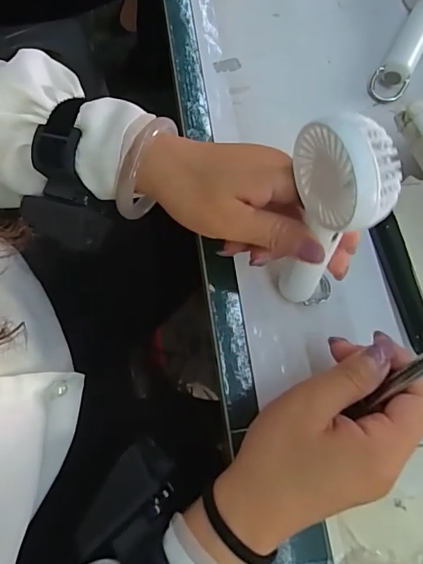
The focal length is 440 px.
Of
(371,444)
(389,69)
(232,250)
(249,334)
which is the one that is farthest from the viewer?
(389,69)

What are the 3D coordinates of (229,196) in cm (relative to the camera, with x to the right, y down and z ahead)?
(0.9, -5.1, 24.7)

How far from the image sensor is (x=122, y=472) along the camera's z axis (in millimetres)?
285

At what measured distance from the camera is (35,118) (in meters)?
0.268

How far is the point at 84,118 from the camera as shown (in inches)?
10.35

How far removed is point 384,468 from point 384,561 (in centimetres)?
9.7

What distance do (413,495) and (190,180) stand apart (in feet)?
0.781

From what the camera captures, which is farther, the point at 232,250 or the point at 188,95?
the point at 188,95

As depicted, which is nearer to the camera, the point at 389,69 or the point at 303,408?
the point at 303,408

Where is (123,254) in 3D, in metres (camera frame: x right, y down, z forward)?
(-0.085, -0.031, 0.419)

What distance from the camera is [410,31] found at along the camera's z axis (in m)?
0.369

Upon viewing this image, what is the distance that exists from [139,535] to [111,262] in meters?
0.214

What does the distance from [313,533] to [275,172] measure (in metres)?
0.219

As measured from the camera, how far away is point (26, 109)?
26.7 centimetres

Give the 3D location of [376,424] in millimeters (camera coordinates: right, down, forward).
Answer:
(82, 68, 251)

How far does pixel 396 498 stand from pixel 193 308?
72.1cm

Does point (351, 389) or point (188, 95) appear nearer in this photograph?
point (351, 389)

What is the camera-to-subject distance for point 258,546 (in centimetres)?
24.9

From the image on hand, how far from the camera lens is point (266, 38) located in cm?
37.3

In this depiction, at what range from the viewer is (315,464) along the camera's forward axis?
0.245 m

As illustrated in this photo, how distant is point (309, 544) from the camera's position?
1.000 feet

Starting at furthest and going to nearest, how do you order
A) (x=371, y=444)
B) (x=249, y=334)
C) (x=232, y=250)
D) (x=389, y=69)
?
(x=389, y=69) → (x=249, y=334) → (x=232, y=250) → (x=371, y=444)

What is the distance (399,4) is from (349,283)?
279 mm
